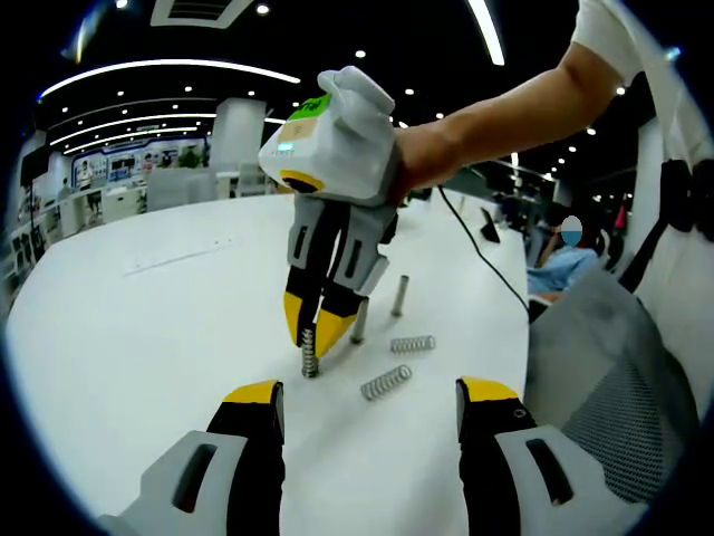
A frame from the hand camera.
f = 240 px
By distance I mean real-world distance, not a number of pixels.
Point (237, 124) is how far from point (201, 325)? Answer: around 573.0 cm
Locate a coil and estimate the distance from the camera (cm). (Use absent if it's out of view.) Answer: (310, 355), 19.3 cm
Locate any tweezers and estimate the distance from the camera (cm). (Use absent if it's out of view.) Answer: absent
